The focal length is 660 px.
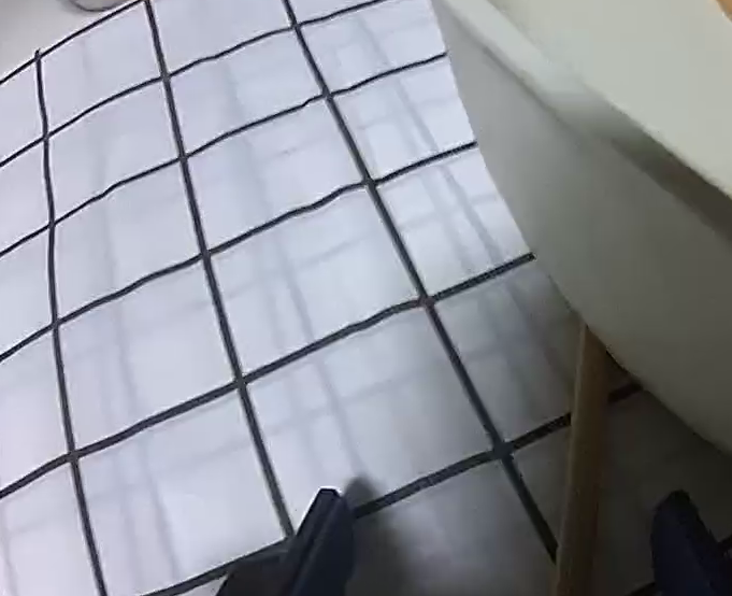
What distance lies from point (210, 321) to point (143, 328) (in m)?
0.019

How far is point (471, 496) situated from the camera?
0.125 meters

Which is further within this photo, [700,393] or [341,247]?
[341,247]

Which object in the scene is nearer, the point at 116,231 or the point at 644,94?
the point at 644,94

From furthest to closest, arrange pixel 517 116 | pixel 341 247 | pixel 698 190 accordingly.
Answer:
pixel 341 247, pixel 517 116, pixel 698 190

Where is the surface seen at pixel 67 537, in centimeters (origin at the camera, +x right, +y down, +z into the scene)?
(-7.3, 5.4, 13.8)

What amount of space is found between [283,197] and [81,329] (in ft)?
0.214

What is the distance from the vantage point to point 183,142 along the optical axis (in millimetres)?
194

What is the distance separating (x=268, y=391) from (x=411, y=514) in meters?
0.043

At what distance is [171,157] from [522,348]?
120 mm

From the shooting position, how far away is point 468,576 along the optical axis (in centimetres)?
11.7

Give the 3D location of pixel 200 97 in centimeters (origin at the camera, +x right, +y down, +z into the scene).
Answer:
(-5.5, -6.4, 20.2)

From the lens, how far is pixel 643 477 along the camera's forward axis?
0.392 ft

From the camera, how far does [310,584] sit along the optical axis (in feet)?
0.304

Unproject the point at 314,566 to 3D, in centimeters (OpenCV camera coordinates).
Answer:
(-0.9, 4.1, 9.7)

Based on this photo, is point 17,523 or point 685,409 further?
point 17,523

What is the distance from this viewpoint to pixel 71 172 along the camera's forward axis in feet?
0.650

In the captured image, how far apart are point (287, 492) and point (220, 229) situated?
0.242ft

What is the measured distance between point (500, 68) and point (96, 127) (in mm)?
171

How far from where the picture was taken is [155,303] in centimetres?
16.5

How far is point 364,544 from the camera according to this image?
0.409 ft

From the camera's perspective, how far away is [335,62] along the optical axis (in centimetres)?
19.9

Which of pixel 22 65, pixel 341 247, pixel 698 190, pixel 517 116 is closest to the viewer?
pixel 698 190
